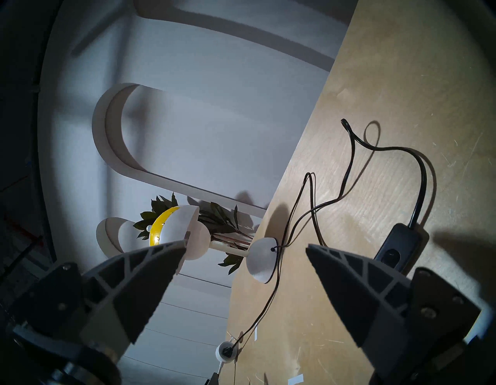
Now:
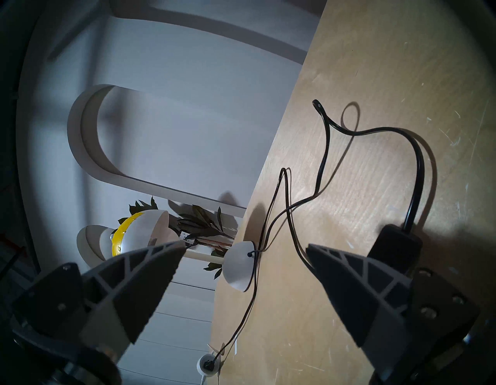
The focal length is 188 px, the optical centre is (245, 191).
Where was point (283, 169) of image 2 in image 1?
[308, 174]
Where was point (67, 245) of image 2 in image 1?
[86, 237]
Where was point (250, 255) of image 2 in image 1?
[273, 250]
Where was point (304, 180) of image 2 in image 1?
[328, 185]
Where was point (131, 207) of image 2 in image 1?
[153, 202]
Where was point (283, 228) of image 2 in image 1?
[307, 226]
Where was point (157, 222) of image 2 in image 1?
[192, 216]
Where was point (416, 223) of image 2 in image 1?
[419, 223]
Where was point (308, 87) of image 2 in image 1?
[334, 100]
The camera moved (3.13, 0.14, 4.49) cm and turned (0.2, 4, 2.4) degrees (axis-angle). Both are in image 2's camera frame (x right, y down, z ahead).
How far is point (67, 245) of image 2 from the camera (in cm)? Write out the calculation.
Same point in image 1: (86, 237)
Lens distortion: too large to triangulate
Depth by eye ≈ 180.7 cm
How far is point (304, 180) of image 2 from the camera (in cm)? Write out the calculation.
Same point in image 1: (328, 185)
Lens distortion: small
With the camera's turn undone = (328, 185) rotated by (-0.2, -4, -2.4) degrees = (312, 183)
Disparity in x = 312 - 304 = 8 px, too small to triangulate
Depth by eye ≈ 28.1 cm
